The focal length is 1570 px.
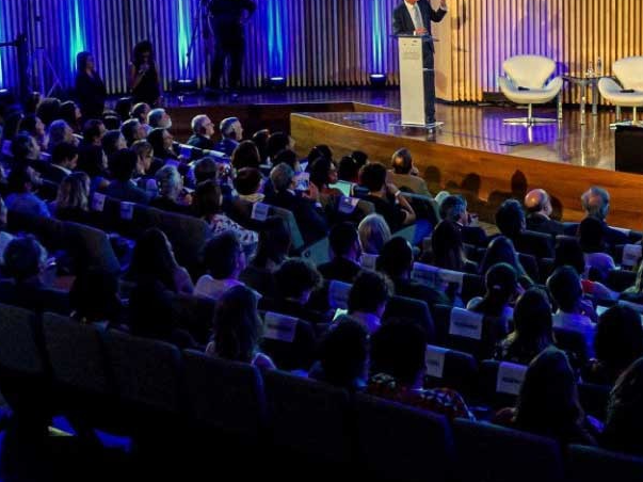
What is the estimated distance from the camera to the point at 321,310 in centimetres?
675

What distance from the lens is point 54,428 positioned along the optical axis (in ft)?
23.3

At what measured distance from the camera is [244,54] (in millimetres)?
18642

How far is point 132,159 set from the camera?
10.6 metres

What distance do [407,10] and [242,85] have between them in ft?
15.2

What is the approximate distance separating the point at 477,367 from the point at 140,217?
12.3 ft

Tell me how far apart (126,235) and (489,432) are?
4.54 metres

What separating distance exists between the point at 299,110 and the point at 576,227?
8112mm

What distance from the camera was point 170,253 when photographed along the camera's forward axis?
23.7 feet

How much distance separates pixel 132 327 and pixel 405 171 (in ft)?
17.7

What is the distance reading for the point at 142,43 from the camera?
1728cm

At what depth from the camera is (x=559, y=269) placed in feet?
22.4

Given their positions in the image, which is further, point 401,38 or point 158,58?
point 158,58

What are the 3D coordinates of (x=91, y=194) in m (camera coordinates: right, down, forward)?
(-1.45, -0.30, 10.07)

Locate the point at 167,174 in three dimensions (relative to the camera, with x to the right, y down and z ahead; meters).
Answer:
(-0.93, -0.41, 9.69)

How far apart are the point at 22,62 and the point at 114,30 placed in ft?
4.46

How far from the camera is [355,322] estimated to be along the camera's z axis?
5583mm

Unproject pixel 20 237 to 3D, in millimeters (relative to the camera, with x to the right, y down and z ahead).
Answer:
(-1415, -19, 7576)

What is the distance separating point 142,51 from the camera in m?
16.9
